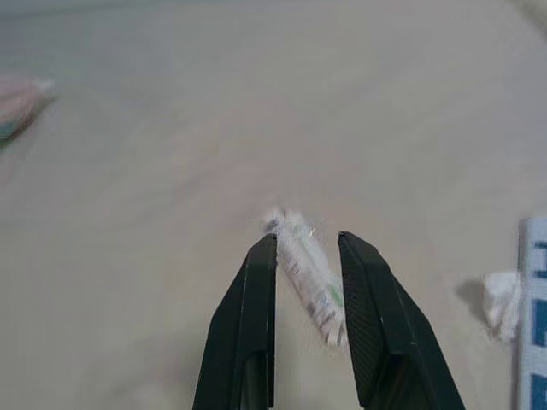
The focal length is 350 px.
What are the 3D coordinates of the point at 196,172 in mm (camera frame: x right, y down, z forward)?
(-97, -33, 424)

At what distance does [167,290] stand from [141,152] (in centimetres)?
22.2

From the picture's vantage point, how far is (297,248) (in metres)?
0.325

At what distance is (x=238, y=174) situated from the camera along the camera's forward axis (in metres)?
0.410

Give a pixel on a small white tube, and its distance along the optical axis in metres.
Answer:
(305,272), 0.302 metres

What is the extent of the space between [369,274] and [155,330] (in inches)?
10.62

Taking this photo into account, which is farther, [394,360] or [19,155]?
[19,155]

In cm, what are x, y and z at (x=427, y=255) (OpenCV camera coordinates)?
(13.6, 5.0, 30.5)

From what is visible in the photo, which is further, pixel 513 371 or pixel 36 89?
pixel 36 89

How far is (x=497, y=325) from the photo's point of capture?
9.92 inches

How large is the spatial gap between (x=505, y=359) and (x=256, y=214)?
23.9 centimetres

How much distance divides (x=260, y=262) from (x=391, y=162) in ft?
1.093

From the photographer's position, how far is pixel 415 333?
0.069m

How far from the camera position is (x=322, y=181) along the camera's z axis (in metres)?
0.383

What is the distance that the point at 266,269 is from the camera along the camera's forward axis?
0.084 m

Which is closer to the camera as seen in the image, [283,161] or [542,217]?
[542,217]

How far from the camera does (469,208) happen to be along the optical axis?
331mm

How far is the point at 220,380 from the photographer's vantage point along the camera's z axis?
0.061 m
